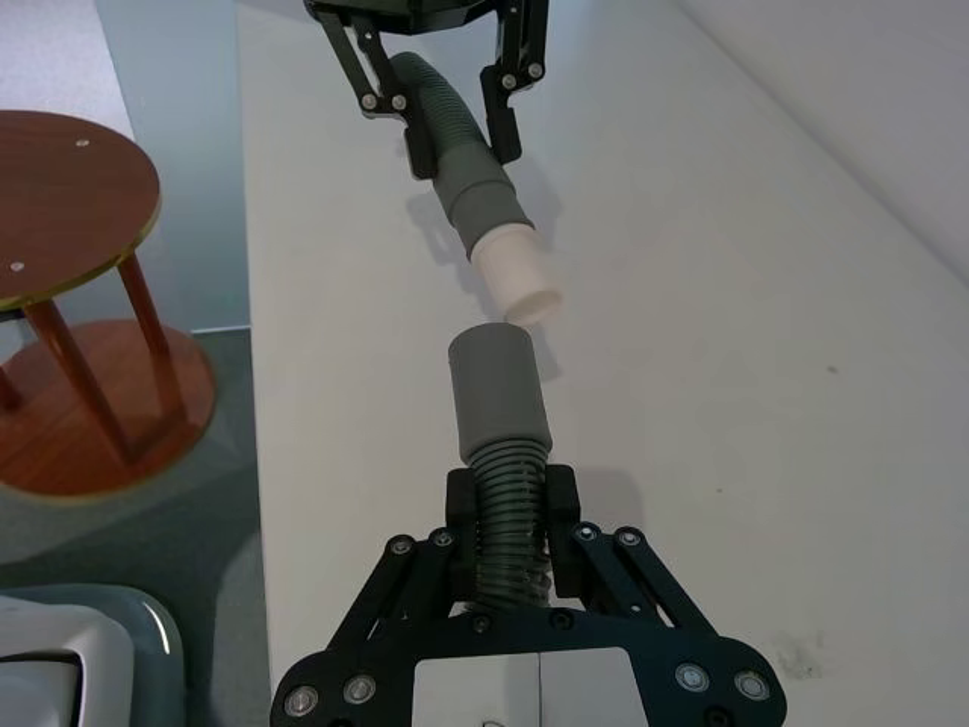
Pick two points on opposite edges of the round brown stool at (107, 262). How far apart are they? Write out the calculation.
Actual size ≈ 54.6 cm
Edges: (107, 129), (107, 491)
Size in the image = 491 - 129 = 362 px
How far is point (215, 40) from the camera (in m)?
0.83
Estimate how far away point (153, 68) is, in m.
0.84
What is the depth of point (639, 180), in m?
0.45
